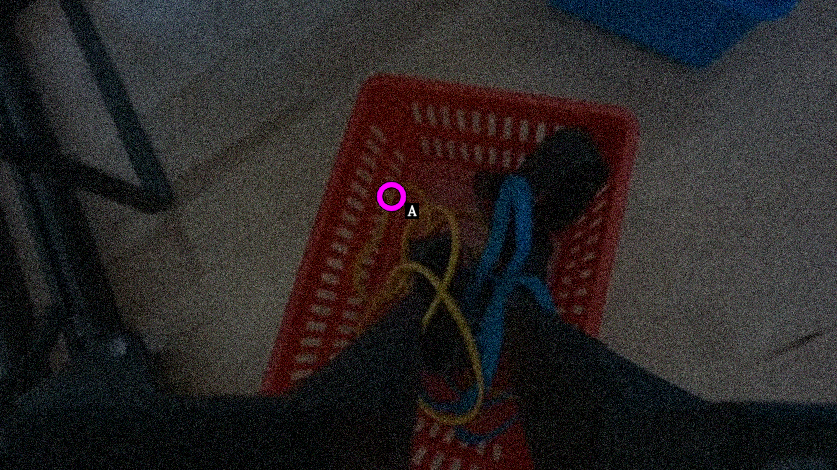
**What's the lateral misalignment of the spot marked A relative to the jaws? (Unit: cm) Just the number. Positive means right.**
-2.6

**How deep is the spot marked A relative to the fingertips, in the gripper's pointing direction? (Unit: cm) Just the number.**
11.4

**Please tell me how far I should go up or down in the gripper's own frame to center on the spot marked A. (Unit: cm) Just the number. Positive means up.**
0.2

